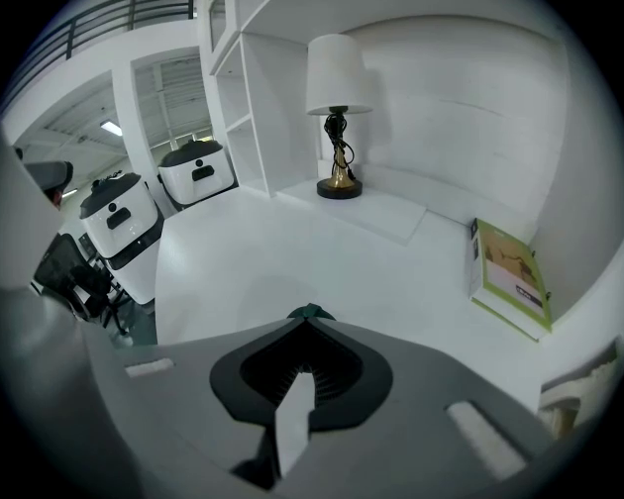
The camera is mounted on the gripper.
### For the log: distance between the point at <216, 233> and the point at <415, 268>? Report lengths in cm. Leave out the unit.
40.9

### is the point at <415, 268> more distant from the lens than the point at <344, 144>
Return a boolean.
False

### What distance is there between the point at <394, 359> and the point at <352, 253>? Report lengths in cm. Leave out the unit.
19.2

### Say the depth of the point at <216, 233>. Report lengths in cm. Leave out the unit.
32.0

